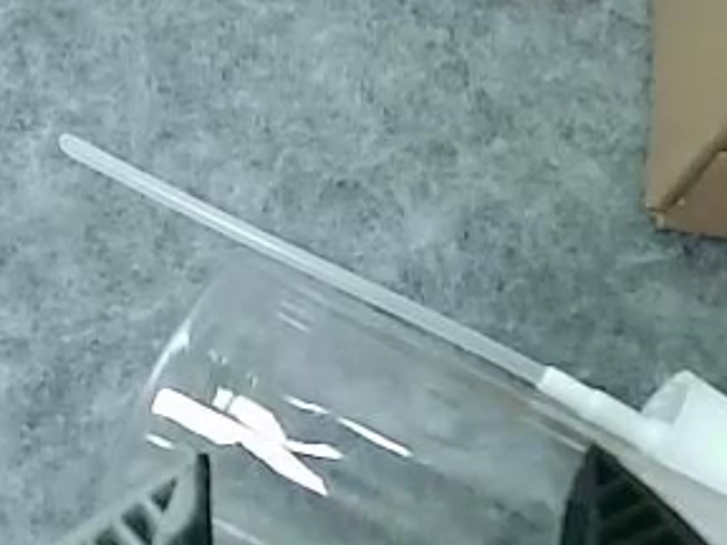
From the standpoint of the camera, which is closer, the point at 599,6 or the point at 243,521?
the point at 243,521

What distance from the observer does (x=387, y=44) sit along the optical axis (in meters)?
0.230

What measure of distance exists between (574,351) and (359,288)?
0.040m

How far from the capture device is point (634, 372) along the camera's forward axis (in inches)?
7.90

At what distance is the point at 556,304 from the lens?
206 millimetres

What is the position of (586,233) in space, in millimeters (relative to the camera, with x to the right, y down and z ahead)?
(42, -7, 214)

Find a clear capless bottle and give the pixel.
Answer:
[321,468]

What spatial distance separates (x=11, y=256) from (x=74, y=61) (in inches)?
1.75

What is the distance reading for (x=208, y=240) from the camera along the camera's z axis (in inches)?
7.85

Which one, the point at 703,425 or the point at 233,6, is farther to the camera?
the point at 233,6

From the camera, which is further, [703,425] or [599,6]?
[599,6]

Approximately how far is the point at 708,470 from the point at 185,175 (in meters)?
0.104

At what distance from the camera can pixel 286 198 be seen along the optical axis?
20.9 cm

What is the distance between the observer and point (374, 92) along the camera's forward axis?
0.224 metres

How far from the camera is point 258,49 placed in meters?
0.225

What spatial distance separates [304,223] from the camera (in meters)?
0.207

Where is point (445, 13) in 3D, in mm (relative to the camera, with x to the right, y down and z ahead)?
(16, -52, 235)

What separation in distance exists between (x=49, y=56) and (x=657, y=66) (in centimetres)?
11.6
